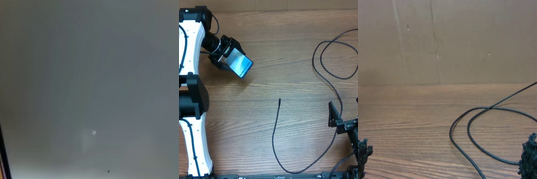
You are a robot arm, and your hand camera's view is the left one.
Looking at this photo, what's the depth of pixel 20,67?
7.4 cm.

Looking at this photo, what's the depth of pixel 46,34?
7.0 cm.

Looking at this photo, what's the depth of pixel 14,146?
8.1 cm.

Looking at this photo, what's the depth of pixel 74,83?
7.2 cm.

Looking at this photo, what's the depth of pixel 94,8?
6.6 cm.

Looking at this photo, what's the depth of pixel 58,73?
7.2 cm.

